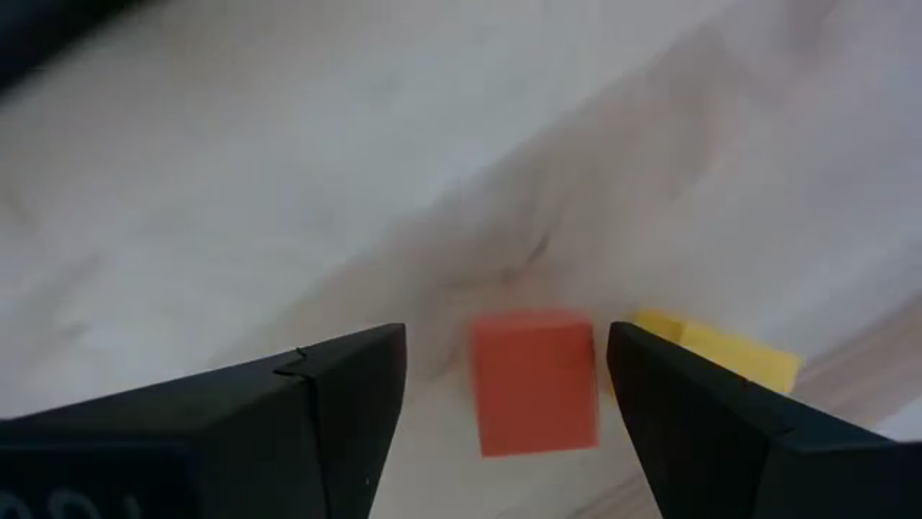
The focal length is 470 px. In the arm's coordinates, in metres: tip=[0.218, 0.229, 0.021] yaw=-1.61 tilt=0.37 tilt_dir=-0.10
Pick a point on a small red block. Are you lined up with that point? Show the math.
Small red block: pixel (533, 382)
Going straight down, the gripper lands at: (508, 344)
Error right in the picture ~ 0.005 m
Error up in the picture ~ -0.009 m
Picture right, in the arm's axes = (cos(yaw), sin(yaw)) = (cos(-1.61), sin(-1.61)) = (-0.039, -0.999)
Picture up, in the arm's axes = (-sin(yaw), cos(yaw)) = (0.999, -0.039)
Move = error right * picture right + error up * picture up = 0.005 * (-0.039, -0.999) + (-0.009) * (0.999, -0.039) = (-0.009, -0.005) m
Target = tip + move = (0.218, 0.229) + (-0.009, -0.005) = (0.209, 0.224) m
Length of the move = sqrt((-0.009)**2 + (-0.005)**2) = 0.010 m
Lined up (within 0.02 m)? 0.010 < 0.02, so yes
